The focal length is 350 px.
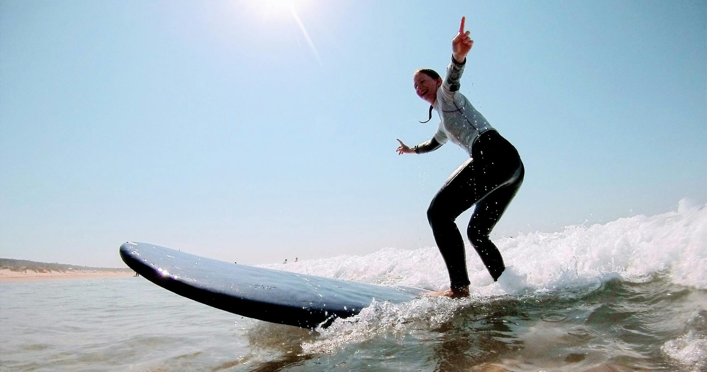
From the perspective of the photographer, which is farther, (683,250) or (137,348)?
(683,250)

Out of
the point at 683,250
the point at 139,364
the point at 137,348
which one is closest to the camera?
the point at 139,364

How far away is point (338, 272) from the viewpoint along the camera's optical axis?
8.82 metres

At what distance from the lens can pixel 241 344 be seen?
221cm

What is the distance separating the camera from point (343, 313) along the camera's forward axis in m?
2.16

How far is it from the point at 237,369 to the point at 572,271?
282 cm

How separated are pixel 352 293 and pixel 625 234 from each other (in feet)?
9.34

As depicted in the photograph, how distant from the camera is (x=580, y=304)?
229 cm

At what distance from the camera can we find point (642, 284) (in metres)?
2.57

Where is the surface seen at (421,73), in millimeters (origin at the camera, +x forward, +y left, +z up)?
(2957, -569, 942)

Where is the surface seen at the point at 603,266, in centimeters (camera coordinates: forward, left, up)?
(324, -229, -73)

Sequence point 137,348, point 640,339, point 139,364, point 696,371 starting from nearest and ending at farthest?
point 696,371 < point 640,339 < point 139,364 < point 137,348

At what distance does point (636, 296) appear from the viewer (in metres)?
2.34

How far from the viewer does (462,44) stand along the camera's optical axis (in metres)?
2.46

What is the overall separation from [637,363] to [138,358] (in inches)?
94.2

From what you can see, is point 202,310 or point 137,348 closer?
point 137,348

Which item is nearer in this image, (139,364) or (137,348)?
(139,364)

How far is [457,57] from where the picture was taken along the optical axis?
2473 millimetres

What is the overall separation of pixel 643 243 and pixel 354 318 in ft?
9.69

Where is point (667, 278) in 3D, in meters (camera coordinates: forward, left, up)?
(2.52, -2.23, -0.66)

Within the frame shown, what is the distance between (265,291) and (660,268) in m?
3.00

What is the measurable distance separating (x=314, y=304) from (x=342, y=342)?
1.07 feet

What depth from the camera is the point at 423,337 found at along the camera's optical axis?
182cm
